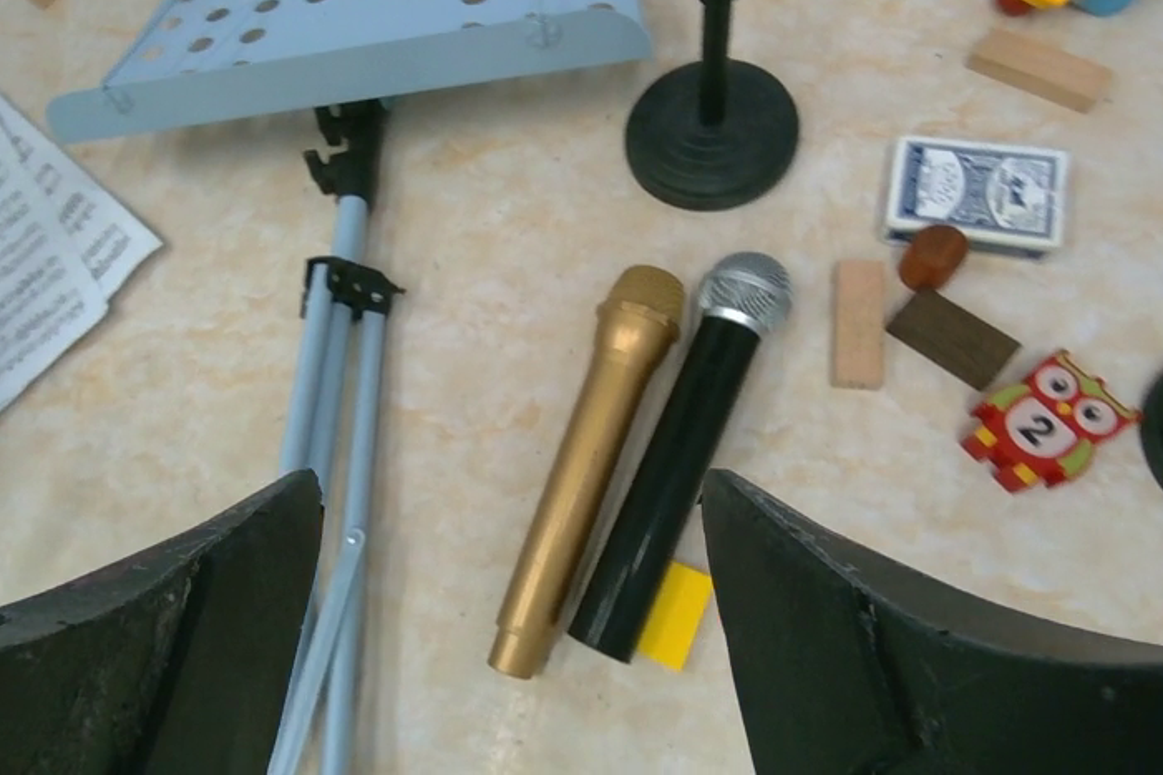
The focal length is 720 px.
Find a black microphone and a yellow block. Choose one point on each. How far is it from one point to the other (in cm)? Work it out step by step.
Black microphone: at (744, 294), depth ≈ 38.3 cm
Yellow block: at (684, 593), depth ≈ 37.1 cm
Gap in the image plane ≈ 16.0 cm
Depth gap = 38.3 − 37.1 = 1.2 cm
Distance = √(gap in the image plane² + depth gap²) = √(16.0² + 1.2²) = 16.0 cm
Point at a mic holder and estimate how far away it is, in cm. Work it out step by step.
Location: (714, 118)
Edges: (668, 73), (796, 139)
Apparent size = √((796 − 668)² + (139 − 73)²) = 144 px
Real size ≈ 9.7 cm
Depth = focal length × real size / apparent size = 720 × 9.7 / 144 = 48.5 cm
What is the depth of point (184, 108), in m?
0.464
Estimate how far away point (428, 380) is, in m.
0.454
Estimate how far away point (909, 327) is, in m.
0.395
